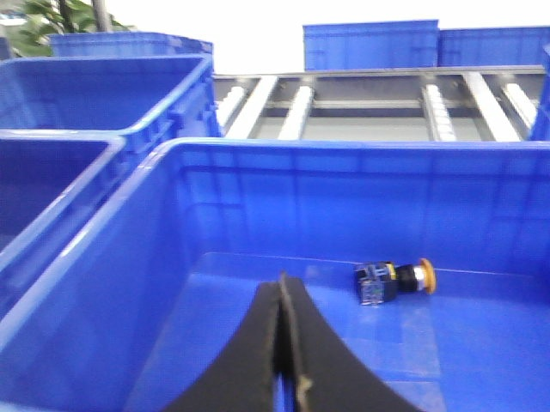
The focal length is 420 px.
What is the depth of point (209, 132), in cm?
73.3
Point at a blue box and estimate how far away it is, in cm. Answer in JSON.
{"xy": [58, 178], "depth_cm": 50.3}
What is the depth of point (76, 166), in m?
0.486
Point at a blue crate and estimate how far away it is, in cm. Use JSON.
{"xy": [390, 45], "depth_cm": 112.4}
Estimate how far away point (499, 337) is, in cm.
39.5
